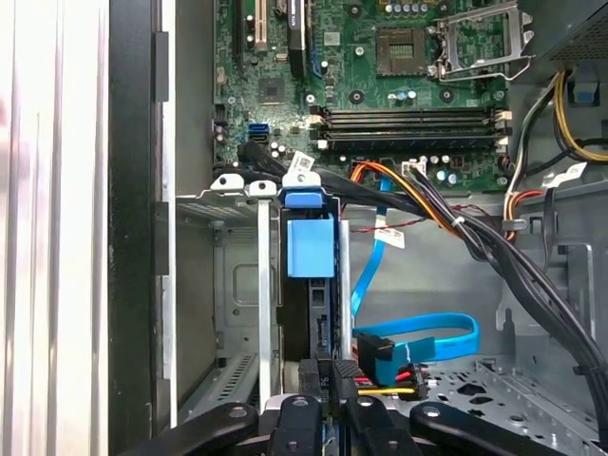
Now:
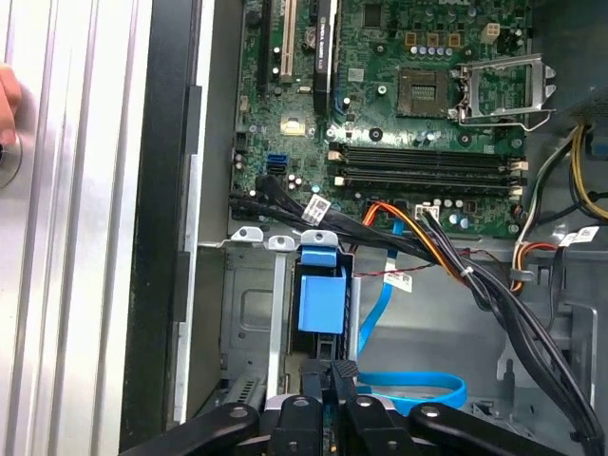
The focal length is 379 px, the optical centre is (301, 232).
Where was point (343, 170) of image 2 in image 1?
[326, 134]
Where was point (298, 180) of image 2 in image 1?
[281, 148]
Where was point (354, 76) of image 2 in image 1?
[331, 40]
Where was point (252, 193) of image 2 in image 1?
[235, 164]
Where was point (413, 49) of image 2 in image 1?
[388, 8]
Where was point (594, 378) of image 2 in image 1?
[593, 314]
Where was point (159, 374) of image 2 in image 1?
[144, 330]
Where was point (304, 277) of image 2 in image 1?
[290, 222]
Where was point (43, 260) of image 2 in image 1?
[26, 253]
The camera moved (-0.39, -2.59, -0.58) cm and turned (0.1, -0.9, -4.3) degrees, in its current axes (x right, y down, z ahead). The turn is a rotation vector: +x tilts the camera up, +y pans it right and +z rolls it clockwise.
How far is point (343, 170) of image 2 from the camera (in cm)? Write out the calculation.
Same point in image 1: (326, 134)
Lens distortion: small
Without the rotation = (326, 134) rotated by (-0.1, 0.9, 4.3) degrees = (339, 137)
Parallax in y = 137 - 170 = -33 px
Pixels from centre = 137 - 232 = -95 px
Depth = (focal length * move down - pixels from centre * move ahead) / parallax = (379 * (-2.59) - (-95) * (-0.58)) / (-33) = (-981.61 - 55.1) / (-33) = -1036.71 / (-33) = 31.4 cm
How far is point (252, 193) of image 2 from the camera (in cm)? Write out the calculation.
Same point in image 1: (235, 164)
Lens distortion: small
Without the rotation = (235, 164) rotated by (-0.1, 0.9, 4.3) degrees = (246, 160)
Parallax in y = 160 - 193 = -33 px
Pixels from centre = 160 - 232 = -72 px
Depth = (focal length * move down - pixels from centre * move ahead) / parallax = (379 * (-2.59) - (-72) * (-0.58)) / (-33) = (-981.61 - 41.76) / (-33) = -1023.37 / (-33) = 31.0 cm
